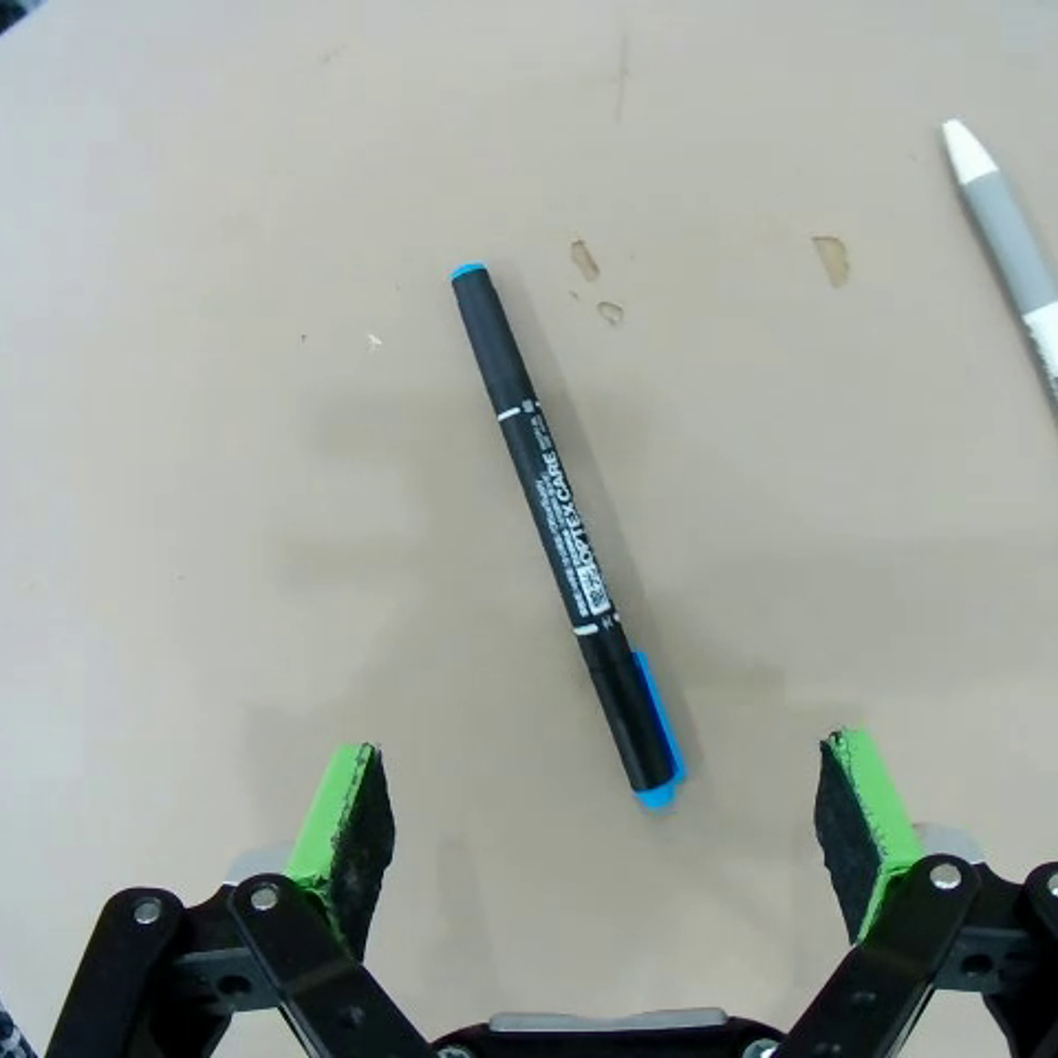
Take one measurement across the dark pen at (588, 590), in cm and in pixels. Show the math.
Physical span ≈ 13.5 cm
Edge pixels: (465, 265), (669, 803)
Span in the image = √((669 - 465)² + (803 - 265)²) = 575 px
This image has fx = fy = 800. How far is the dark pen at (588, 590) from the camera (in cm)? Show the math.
Distance from the camera = focal length · physical span / span in the image = 800 · 13.5 / 575 = 18.8 cm
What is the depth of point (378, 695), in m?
0.194
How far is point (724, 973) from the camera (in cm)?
19.3
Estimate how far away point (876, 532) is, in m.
0.180
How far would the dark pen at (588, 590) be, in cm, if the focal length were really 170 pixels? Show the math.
Distance from the camera = focal length · physical span / span in the image = 170 · 13.5 / 575 = 4.0 cm
